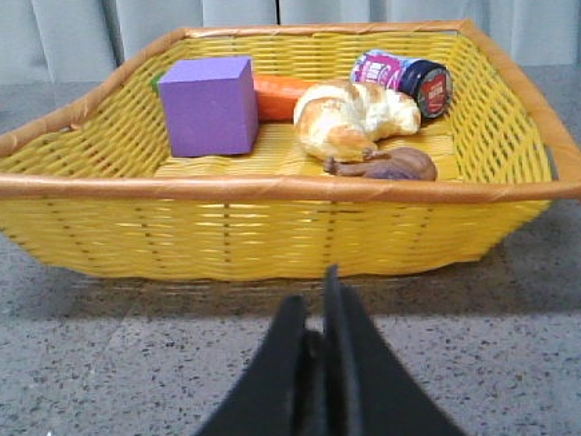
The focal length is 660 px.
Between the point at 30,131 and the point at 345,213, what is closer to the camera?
the point at 345,213

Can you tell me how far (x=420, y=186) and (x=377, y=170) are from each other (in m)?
0.098

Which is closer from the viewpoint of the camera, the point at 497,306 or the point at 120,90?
the point at 497,306

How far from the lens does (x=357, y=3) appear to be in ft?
2.368

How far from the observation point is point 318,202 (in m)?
0.270

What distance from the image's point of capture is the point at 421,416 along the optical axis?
77 mm

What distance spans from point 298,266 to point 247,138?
0.199 meters

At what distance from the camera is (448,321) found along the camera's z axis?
0.299m

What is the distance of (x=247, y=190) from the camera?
0.268 m

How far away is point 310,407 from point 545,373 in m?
0.203

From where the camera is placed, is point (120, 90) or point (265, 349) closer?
point (265, 349)

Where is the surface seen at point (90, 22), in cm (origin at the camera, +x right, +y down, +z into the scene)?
(-23.3, -22.8, 76.0)

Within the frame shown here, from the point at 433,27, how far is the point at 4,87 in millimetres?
514

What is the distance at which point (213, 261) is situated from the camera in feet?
0.998

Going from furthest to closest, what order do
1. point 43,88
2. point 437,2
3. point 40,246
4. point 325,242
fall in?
point 43,88 > point 437,2 > point 40,246 > point 325,242

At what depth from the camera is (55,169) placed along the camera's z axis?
1.246ft

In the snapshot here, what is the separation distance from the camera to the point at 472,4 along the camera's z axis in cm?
71.1

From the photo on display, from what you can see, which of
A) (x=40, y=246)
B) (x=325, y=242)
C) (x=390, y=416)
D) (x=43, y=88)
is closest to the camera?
(x=390, y=416)

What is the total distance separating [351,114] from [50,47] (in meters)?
0.474

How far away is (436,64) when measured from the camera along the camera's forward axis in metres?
0.509

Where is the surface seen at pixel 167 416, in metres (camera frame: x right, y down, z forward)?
(-0.046, 0.074, 0.259)

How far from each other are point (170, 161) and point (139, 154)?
27 mm

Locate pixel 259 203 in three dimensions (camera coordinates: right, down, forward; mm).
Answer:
(-13, -6, 272)
